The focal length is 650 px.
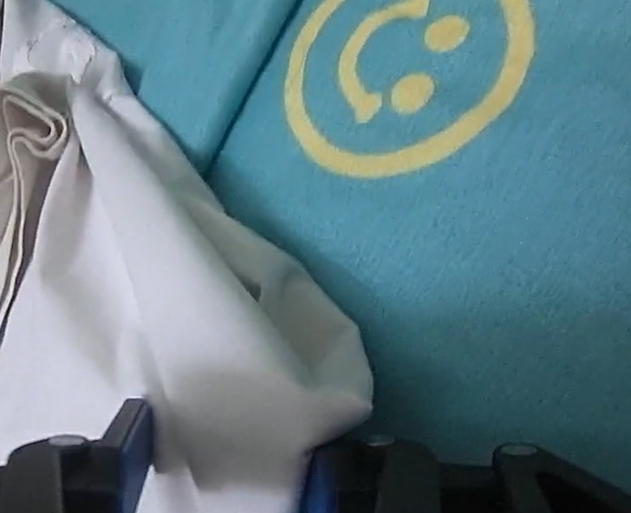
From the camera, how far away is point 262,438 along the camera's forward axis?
123 millimetres

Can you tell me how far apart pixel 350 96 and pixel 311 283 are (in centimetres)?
5.5

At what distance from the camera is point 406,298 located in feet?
0.50

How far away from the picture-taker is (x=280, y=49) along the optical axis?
0.646 feet

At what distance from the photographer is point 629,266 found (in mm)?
121

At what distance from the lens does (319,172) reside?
0.581ft

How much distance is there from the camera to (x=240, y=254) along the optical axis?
0.15 metres

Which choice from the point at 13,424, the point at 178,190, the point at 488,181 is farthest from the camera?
the point at 13,424

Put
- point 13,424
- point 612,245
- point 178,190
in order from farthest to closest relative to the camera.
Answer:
point 13,424 → point 178,190 → point 612,245

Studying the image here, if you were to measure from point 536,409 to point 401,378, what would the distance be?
0.114 feet

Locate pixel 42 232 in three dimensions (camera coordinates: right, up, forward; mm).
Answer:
(-94, 9, 210)

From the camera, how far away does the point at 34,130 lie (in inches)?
9.00

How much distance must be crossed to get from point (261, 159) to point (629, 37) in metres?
0.11

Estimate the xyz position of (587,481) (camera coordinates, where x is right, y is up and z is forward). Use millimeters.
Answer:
(41, -32, 84)

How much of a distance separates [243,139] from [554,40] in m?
0.10

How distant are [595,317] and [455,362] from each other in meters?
0.03

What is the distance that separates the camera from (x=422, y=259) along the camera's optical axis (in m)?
0.15

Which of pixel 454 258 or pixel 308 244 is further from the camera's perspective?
pixel 308 244

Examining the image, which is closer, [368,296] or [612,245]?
[612,245]

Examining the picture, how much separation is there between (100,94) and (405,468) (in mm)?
193

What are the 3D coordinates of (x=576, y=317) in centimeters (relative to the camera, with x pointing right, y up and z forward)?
(5.5, -1.2, 12.7)

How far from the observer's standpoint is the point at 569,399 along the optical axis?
12.5 centimetres
